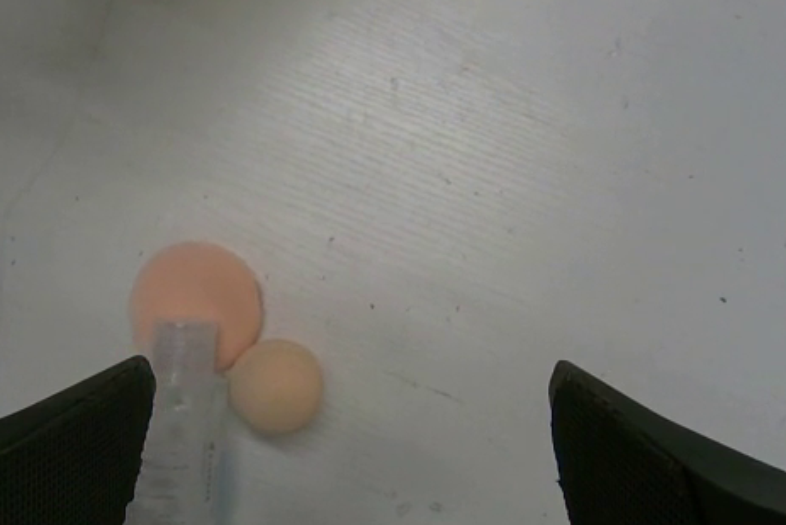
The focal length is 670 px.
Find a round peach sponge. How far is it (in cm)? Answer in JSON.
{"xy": [274, 386], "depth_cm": 25.8}
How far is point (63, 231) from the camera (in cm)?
29.9
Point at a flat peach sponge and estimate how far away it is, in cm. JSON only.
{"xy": [196, 289], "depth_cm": 29.2}
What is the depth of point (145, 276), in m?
0.296
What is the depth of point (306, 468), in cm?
30.3
